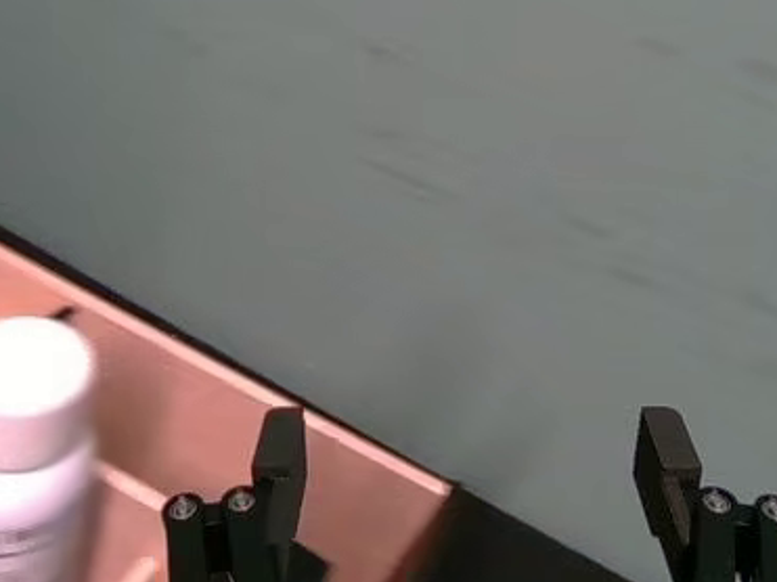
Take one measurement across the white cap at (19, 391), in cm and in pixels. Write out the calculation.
Physical size: about 3.9 cm
Edge pixels: (19, 319), (19, 469)
Size in pixels = 469 - 319 = 150 px
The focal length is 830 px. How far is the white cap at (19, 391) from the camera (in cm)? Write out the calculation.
Depth = focal length * physical size / size in pixels = 830 * 3.9 / 150 = 21.6 cm
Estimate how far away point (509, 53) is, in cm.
39.5
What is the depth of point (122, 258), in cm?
53.6
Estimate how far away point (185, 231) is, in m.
0.508
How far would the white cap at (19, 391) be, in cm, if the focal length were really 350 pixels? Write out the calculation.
Depth = focal length * physical size / size in pixels = 350 * 3.9 / 150 = 9.1 cm
